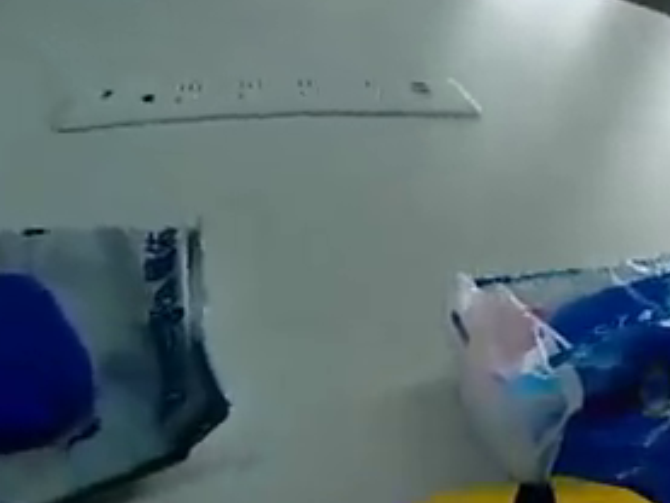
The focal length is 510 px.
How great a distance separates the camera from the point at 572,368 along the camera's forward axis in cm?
11.4

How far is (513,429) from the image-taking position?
11.6 cm

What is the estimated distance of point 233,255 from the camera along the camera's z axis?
0.231m

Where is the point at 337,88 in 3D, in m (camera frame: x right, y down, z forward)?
(-0.003, -0.114, 0.353)

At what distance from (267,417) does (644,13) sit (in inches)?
42.92

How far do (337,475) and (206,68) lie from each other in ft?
0.968

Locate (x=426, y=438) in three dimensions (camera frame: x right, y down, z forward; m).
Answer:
(0.031, 0.068, 0.176)

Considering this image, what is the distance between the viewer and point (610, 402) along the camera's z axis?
0.114m

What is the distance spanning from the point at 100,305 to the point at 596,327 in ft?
0.595

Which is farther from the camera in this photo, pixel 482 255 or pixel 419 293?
pixel 482 255

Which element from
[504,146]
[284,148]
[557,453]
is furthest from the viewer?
[504,146]

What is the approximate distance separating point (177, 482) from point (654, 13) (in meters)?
1.202

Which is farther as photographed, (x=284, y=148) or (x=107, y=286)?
(x=284, y=148)

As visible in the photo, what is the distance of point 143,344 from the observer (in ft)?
0.579

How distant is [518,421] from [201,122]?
0.258 m

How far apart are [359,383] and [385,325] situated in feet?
0.102

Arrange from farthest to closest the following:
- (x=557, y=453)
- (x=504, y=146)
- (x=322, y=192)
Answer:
(x=504, y=146), (x=322, y=192), (x=557, y=453)

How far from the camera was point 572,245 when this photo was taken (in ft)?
0.862

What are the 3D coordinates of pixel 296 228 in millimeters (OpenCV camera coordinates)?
(-19, -11, 248)

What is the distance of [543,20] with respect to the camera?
1.939ft

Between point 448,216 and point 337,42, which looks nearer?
point 448,216

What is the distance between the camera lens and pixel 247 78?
35.0cm

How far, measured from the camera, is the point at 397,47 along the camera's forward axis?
42.8 cm
